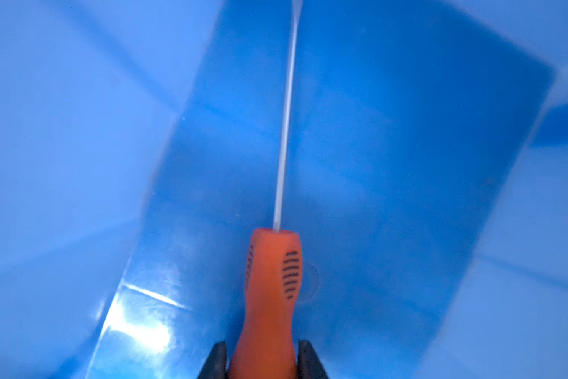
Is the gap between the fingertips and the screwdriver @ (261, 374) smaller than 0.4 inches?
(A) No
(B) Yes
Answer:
A
